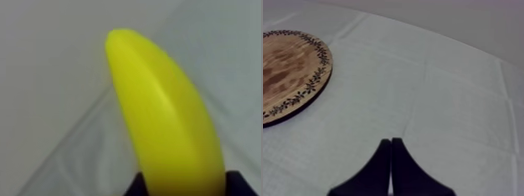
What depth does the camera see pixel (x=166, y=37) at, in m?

Roughly 0.597m.

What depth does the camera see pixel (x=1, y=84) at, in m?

Roughly 0.497m.

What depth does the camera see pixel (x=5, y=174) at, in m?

Roughly 0.623m.

